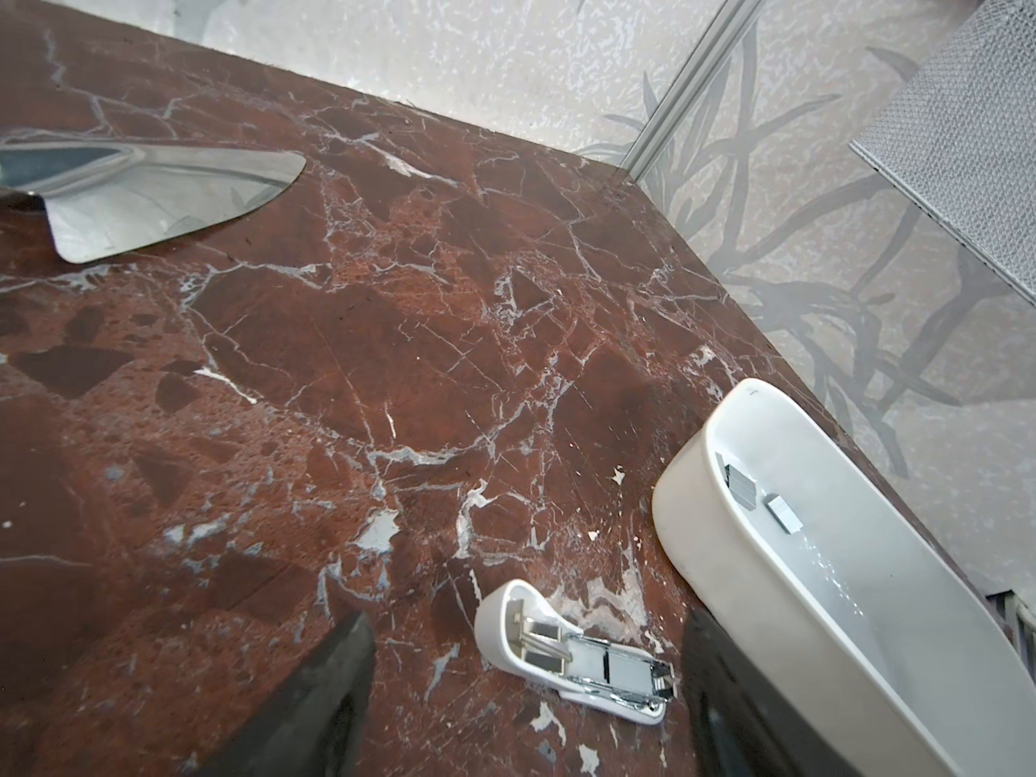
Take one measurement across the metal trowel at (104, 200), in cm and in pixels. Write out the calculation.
Real size ~ 5.5 cm
Opposite edges: (104, 257), (106, 139)
Apparent size = sqrt((106 - 104)**2 + (257 - 139)**2) = 118 px
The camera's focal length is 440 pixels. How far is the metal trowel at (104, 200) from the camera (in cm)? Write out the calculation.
Depth = focal length * real size / apparent size = 440 * 5.5 / 118 = 20.5 cm
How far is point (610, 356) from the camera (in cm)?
36.5
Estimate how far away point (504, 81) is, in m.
0.51
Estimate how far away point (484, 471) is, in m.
0.24
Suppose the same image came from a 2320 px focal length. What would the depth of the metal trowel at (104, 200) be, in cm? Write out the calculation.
Depth = focal length * real size / apparent size = 2320 * 5.5 / 118 = 108.1 cm
